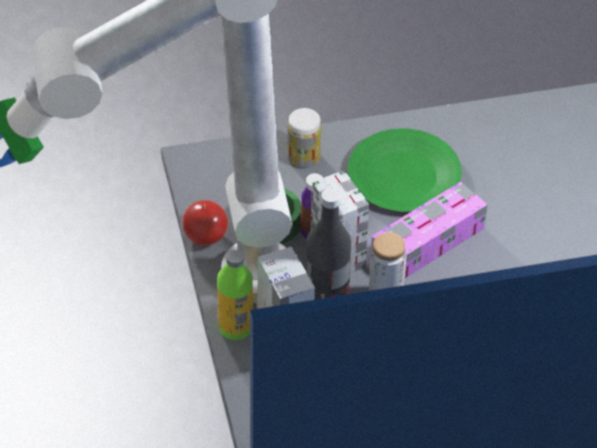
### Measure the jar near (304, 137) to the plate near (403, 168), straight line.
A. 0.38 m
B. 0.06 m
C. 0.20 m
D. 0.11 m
C

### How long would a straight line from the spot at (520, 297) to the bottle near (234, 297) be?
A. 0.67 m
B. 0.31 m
A

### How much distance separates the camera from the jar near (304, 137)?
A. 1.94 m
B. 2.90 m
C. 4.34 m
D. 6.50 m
C

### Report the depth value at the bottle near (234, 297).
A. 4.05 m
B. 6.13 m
A

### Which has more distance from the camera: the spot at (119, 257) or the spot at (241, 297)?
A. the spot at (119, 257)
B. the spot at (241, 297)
A

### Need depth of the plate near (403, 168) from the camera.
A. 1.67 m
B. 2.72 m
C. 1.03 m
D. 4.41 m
D

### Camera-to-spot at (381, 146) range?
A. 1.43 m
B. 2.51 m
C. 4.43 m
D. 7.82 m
C

